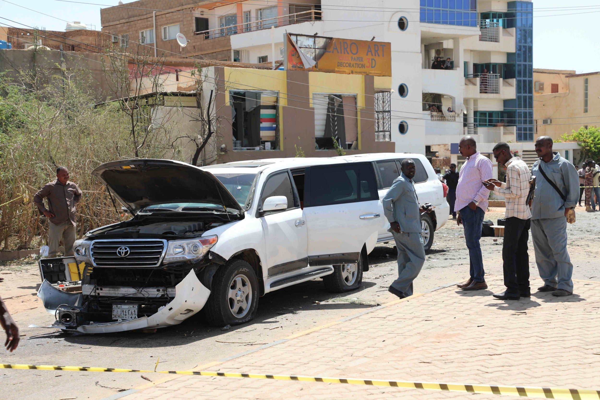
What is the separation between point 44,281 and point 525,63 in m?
56.1

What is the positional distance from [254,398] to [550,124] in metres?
68.0

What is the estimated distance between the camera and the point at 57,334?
23.7ft

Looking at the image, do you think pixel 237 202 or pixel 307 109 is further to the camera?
pixel 307 109

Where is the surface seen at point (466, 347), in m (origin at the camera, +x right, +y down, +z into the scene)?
(1.54, 1.36, 5.65)

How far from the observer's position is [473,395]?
175 inches

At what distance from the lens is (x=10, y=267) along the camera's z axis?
12578 millimetres

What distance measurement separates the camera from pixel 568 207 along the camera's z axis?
7.62m

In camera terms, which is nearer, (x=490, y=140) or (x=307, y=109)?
(x=307, y=109)

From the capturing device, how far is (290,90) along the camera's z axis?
27672mm

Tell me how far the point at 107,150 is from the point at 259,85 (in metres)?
12.4

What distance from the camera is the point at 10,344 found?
11.7 ft

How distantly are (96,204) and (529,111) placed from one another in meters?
50.8

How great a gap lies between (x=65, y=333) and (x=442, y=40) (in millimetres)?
45778

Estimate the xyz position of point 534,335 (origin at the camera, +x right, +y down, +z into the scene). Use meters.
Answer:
(2.28, 1.32, 5.95)

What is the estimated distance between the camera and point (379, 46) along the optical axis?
3161 centimetres

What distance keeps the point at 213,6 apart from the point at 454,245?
3863 centimetres

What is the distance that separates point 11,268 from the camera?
12.5 m

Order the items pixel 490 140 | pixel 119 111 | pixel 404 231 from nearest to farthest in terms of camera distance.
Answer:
pixel 404 231
pixel 119 111
pixel 490 140

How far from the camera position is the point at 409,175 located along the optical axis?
320 inches

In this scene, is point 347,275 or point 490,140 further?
point 490,140

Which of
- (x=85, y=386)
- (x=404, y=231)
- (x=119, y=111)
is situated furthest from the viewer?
(x=119, y=111)

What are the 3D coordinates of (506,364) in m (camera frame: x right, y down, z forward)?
(1.72, 1.37, 5.08)
